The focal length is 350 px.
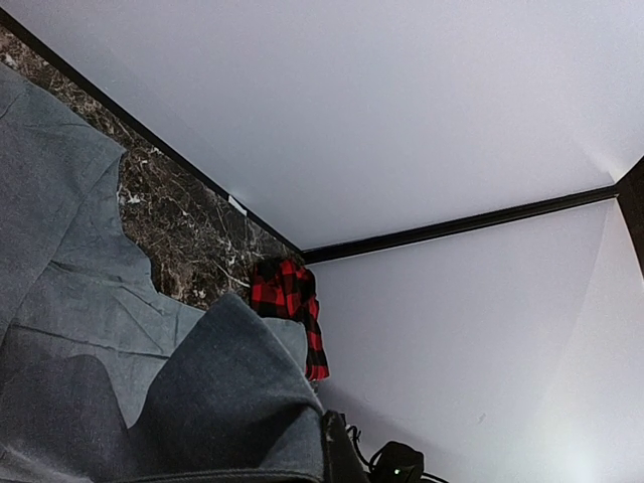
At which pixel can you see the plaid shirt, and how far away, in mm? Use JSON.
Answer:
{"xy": [287, 292], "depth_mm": 630}

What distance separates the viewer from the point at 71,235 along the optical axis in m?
0.239

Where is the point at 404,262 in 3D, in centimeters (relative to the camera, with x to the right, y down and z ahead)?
(24.3, 5.1, 90.1)

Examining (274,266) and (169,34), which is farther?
(274,266)

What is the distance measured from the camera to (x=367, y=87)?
1.343 feet

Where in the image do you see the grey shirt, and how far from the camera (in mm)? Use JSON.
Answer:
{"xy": [221, 403], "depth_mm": 120}

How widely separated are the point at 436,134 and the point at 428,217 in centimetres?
35.7

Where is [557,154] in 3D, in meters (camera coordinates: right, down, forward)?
(0.516, -0.186, 0.585)

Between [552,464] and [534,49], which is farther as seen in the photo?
[552,464]

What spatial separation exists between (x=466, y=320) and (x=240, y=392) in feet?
2.647

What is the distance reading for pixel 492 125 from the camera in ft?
1.623

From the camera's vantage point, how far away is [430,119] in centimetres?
47.9

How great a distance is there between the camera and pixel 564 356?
68.0 cm

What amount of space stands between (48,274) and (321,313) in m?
0.768

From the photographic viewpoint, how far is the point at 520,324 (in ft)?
2.453

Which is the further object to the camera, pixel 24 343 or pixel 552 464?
pixel 552 464

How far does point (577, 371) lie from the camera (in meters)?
0.654

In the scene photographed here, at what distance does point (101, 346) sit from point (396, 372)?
72.7 cm

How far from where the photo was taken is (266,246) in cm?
68.1
